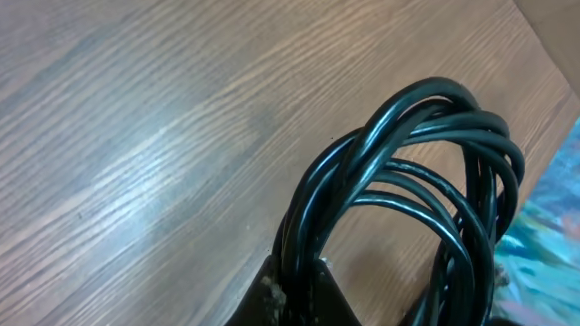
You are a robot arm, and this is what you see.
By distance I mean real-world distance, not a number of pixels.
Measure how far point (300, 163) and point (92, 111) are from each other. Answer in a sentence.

They're about 22.6 centimeters apart.

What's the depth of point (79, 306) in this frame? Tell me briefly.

Looks like 30.6 centimeters.

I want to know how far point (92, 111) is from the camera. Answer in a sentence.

I'd say 32.9 centimeters.

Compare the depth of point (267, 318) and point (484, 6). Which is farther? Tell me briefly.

Point (484, 6), I'd say.

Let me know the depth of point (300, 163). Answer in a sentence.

The camera is 39.5 centimeters from point (300, 163).

